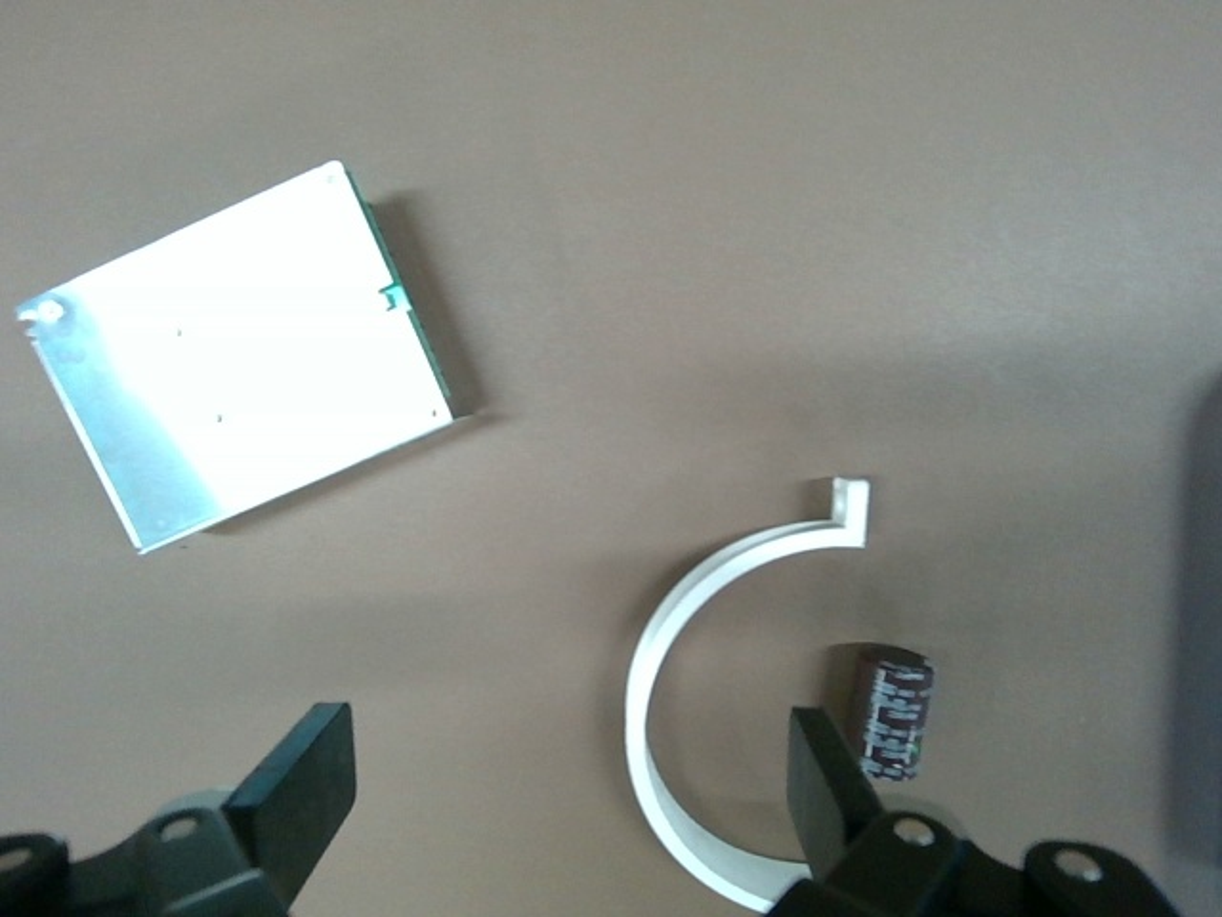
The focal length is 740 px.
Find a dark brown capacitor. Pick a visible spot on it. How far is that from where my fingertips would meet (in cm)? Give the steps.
Where the fingertips would meet: at (570, 746), depth: about 16.4 cm
Dark brown capacitor: at (892, 688), depth: about 28.4 cm
Ahead = object depth - fingertip depth = 28.4 - 16.4 = 12.0 cm
Right of the fingertips: about 11.7 cm
Down from the fingertips: about 2.3 cm
Distance = sqrt(ahead^2 + right^2 + down^2) = sqrt(12.0^2 + 11.7^2 + 2.3^2) = 16.9 cm
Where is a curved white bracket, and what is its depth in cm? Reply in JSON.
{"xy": [753, 879], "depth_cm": 30.7}
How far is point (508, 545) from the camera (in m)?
0.310
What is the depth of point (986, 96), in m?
0.284
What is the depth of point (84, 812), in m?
0.329
